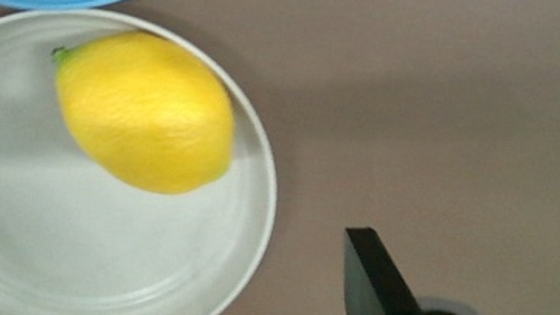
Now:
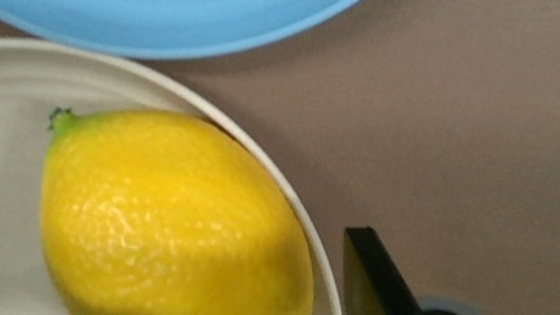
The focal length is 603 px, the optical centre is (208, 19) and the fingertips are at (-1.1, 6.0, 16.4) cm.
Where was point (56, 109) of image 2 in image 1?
[54, 48]
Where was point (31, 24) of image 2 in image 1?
[22, 2]
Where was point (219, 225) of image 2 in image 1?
[157, 94]
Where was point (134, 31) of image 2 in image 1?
out of view
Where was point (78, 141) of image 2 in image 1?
[70, 67]
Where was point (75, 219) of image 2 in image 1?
[79, 110]
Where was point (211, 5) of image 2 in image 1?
out of view
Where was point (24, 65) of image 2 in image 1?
[26, 26]
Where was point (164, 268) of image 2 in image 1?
[134, 124]
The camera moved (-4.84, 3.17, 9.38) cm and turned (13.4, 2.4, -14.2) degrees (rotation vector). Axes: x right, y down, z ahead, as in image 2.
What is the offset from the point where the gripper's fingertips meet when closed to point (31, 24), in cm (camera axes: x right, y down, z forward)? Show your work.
In image 1: (22, 2)
Lens distortion: small
Corrected for the turn = (22, 2) rotated by (-13.4, -2.4, 14.2) degrees = (-16, 94)
Parallax in y = 94 - 24 = 70 px
Pixels from centre = 94 - 19 = 75 px
Depth = (focal length · move down - pixels from centre · move ahead) / parallax = (603 · 3.17 - 75 · 9.38) / 70 = (1911.51 - 703.5) / 70 = 1208.01 / 70 = 17.3 cm
Right of the camera = (x - centre x) · depth / focal length = (31 - 208) · 17.3 / 603 = -5.1 cm
Down from the camera = (y - centre y) · depth / focal length = (24 - 19) · 17.3 / 603 = 0.1 cm
From the fingertips = (right, down, depth) - fingertips = (-5.1, 0.1, 17.3) - (-1.1, 6.0, 16.4) = (-4.0, -5.9, 0.9) cm
Would the fingertips close on that exact spot? no
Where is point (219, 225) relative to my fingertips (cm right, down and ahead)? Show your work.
In image 1: (157, 94)
Lens distortion: small
Corrected for the turn = (157, 94) rotated by (-13.4, -2.4, 14.2) degrees = (92, 224)
Parallax in x = 92 - 219 = -127 px
Pixels from centre = 92 - 208 = -116 px
Depth = (focal length · move right - pixels from centre · move ahead) / parallax = (603 · (-4.84) - (-116) · 9.38) / (-127) = (-2918.52 - (-1088.08)) / (-127) = -1830.44 / (-127) = 14.4 cm
Right of the camera = (x - centre x) · depth / focal length = (219 - 208) · 14.4 / 603 = 0.3 cm
Down from the camera = (y - centre y) · depth / focal length = (225 - 19) · 14.4 / 603 = 4.9 cm
From the fingertips = (right, down, depth) - fingertips = (0.3, 4.9, 14.4) - (-1.1, 6.0, 16.4) = (1.4, -1.1, -2.0) cm
Would the fingertips close on that exact spot? maybe
